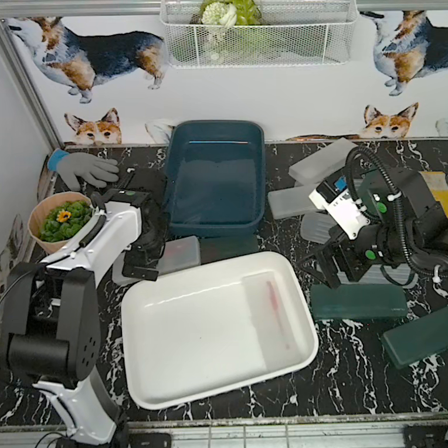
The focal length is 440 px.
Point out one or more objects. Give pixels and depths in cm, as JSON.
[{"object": "grey work glove", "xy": [75, 167], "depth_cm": 118.5}]
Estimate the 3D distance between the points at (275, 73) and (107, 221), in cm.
66.5
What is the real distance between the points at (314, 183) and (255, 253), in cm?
27.4
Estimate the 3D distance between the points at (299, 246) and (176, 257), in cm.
28.6
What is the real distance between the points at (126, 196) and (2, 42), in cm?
57.1
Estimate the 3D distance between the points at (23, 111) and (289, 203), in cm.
72.0
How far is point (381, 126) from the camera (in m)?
1.260
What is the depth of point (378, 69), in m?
1.121
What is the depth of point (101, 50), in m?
1.053
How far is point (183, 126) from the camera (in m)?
1.199
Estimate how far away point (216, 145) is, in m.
1.234
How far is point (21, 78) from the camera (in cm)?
105.8
